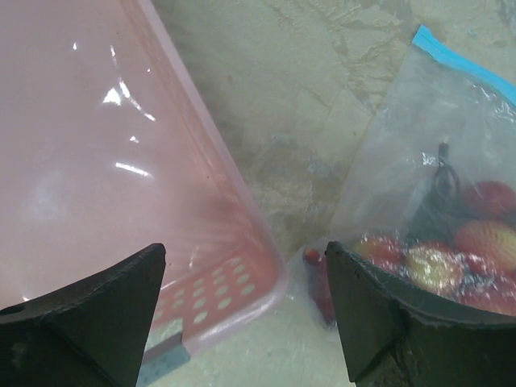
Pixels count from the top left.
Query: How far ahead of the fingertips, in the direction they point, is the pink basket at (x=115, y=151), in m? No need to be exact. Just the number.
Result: 0.09
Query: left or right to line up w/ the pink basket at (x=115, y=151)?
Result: left
